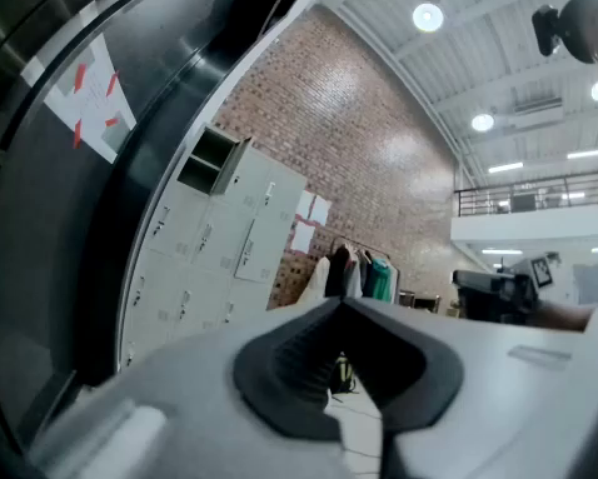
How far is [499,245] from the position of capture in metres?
3.15

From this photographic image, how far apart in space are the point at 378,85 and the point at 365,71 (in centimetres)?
33.4

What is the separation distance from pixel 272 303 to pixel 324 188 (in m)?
1.32

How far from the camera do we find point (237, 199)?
49.17 inches

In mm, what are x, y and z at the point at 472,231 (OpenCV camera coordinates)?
(4020, -20, 3351)

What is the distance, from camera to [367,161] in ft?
7.61

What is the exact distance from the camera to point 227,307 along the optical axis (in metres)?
1.25

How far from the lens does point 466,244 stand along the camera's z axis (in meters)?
4.17

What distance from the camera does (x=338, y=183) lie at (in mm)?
2115

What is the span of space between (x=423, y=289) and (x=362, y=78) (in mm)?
3976

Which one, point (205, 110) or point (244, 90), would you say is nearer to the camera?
point (205, 110)

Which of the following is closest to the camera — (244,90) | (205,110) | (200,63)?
(200,63)

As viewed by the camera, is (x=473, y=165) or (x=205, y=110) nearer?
(x=205, y=110)

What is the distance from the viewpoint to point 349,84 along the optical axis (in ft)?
6.91

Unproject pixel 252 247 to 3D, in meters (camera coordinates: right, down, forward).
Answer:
(-0.323, 0.055, 1.313)

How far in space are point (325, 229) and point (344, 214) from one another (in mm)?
327

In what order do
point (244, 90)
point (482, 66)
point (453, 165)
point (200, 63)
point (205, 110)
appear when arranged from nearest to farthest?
point (200, 63)
point (205, 110)
point (244, 90)
point (482, 66)
point (453, 165)

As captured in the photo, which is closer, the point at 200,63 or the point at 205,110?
the point at 200,63

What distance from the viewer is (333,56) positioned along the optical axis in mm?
1942

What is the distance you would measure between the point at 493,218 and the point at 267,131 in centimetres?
490.4

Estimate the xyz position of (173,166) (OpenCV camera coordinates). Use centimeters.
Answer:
(-86.7, -45.5, 112.4)

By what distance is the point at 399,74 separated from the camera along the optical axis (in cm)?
264.2

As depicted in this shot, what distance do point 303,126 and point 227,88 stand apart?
89.5 centimetres
